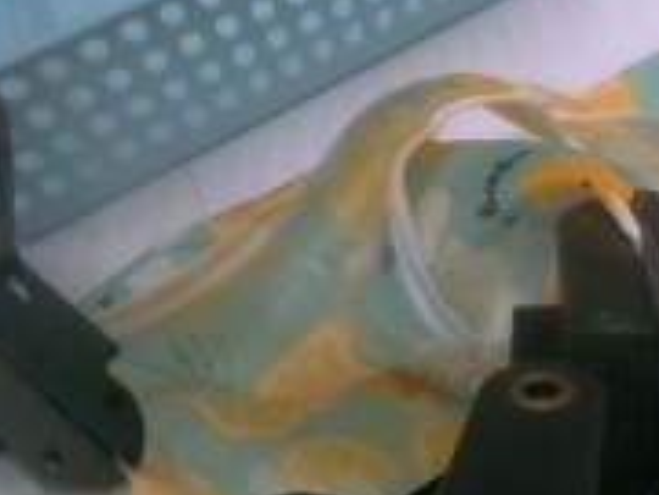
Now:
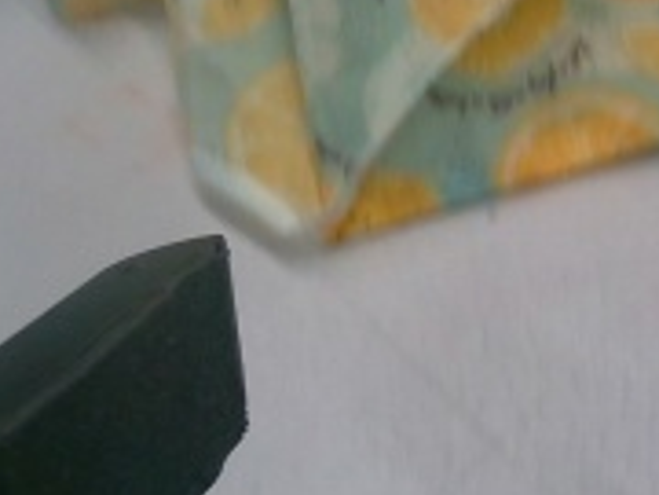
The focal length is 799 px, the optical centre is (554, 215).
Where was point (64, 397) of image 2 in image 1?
on the gripper
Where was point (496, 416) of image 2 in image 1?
out of view
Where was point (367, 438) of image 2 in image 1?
out of view
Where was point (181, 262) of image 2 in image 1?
on the gripper
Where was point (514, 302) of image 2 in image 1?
out of view
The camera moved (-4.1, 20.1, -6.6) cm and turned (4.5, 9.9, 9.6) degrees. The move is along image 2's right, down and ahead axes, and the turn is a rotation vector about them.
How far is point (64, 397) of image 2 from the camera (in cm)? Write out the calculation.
Match in image 1: it moves with the camera, so can't triangulate
Estimated depth ≈ 6.1 cm
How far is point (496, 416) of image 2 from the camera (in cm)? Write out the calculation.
Match in image 1: out of view, so can't triangulate
Estimated depth ≈ 18.5 cm
